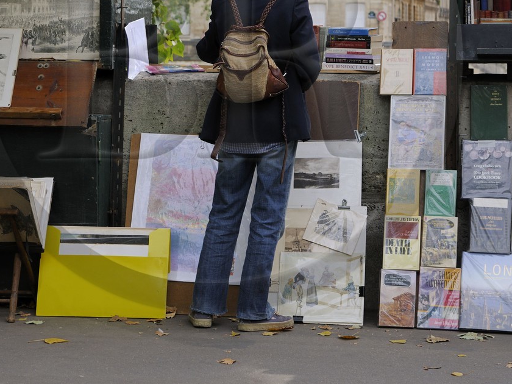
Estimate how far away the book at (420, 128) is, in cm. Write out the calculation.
Endpoints: (416, 95), (416, 169)
True size ≈ 30.9 cm
Apparent size = 169 - 95 = 74 px
Focal length ≈ 1630 px
Depth = focal length * true size / apparent size = 1630 * 30.9 / 74 = 680.6 cm
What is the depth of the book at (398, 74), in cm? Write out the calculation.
Endpoints: (396, 48), (396, 94)
True size ≈ 19.5 cm
Apparent size = 94 - 48 = 46 px
Depth = focal length * true size / apparent size = 1630 * 19.5 / 46 = 691.0 cm
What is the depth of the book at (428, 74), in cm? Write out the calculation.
Endpoints: (430, 48), (430, 95)
True size ≈ 19.7 cm
Apparent size = 95 - 48 = 47 px
Depth = focal length * true size / apparent size = 1630 * 19.7 / 47 = 683.2 cm
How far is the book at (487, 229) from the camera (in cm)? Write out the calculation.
Endpoints: (489, 198), (489, 253)
True size ≈ 23.2 cm
Apparent size = 253 - 198 = 55 px
Depth = focal length * true size / apparent size = 1630 * 23.2 / 55 = 687.6 cm
